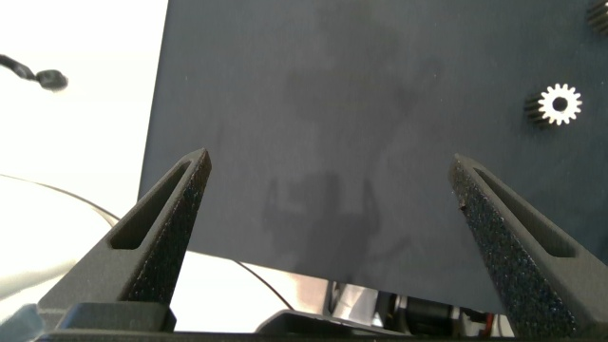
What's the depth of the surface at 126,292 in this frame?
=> 0.065 m
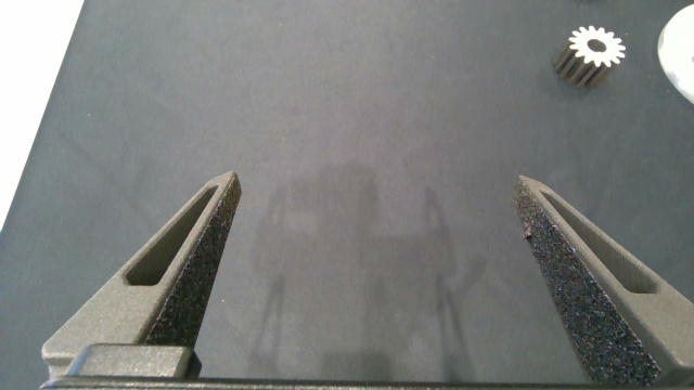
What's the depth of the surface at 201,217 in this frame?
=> 0.096 m
